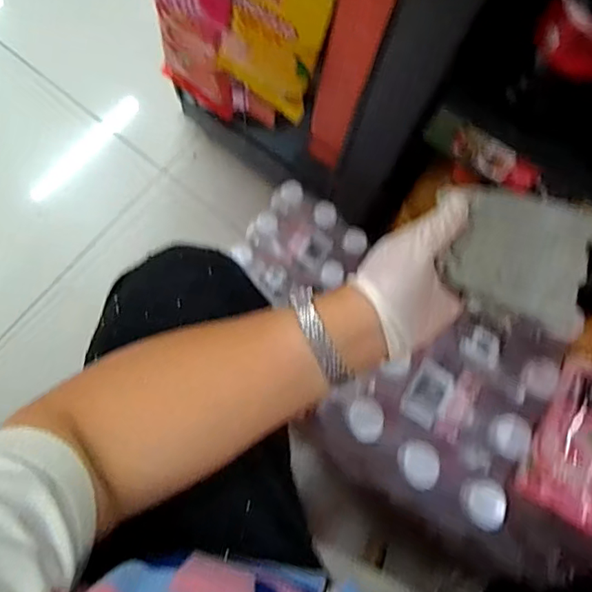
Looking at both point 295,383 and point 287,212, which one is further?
point 287,212

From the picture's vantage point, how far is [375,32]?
48.9 centimetres

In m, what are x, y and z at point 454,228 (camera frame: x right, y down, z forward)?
(0.109, -0.049, 0.386)

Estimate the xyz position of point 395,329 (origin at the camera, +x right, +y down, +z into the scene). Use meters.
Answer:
(0.064, 0.019, 0.375)

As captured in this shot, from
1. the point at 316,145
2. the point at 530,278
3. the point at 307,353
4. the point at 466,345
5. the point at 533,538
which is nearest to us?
the point at 307,353

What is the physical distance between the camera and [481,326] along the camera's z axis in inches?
21.08

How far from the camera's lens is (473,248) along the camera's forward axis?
401mm

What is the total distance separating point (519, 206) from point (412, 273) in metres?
0.10

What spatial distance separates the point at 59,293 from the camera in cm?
97.2

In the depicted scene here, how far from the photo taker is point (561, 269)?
0.42 metres

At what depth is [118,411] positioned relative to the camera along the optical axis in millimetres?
364

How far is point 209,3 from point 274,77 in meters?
0.11

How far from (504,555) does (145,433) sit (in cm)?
48.8

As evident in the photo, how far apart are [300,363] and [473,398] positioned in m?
0.22

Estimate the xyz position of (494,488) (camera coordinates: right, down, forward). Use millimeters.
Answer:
(166, 158, 514)

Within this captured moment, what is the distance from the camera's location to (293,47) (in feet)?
1.83

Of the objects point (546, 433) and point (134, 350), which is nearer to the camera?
point (134, 350)

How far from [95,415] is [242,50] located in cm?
44.8

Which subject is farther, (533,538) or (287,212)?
(287,212)

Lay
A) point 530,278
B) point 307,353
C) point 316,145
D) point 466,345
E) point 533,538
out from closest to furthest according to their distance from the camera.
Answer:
point 307,353
point 530,278
point 466,345
point 533,538
point 316,145

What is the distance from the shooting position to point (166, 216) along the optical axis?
40.54 inches

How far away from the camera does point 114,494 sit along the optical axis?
0.37m

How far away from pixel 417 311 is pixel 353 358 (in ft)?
0.18
